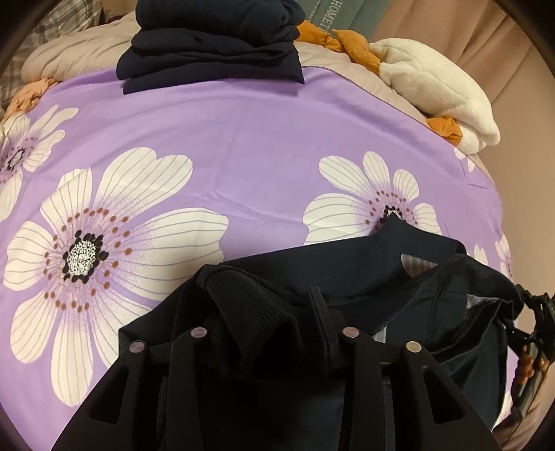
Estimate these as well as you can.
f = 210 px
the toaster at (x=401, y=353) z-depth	Not in view.
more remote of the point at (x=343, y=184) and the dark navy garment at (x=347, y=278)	The point at (x=343, y=184).
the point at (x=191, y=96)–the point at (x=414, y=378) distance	0.348m.
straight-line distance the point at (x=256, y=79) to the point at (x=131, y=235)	0.286m.
